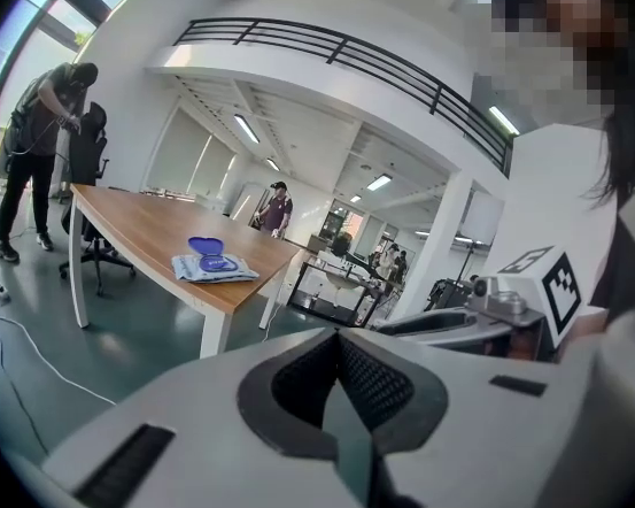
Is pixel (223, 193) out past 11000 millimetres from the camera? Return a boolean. False
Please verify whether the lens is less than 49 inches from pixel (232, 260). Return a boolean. True
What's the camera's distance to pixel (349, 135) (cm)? 251.0 centimetres.
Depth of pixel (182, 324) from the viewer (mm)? 1111 millimetres.
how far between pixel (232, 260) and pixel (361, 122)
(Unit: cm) 246.5 centimetres.
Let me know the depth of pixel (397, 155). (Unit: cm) 254.3 centimetres.
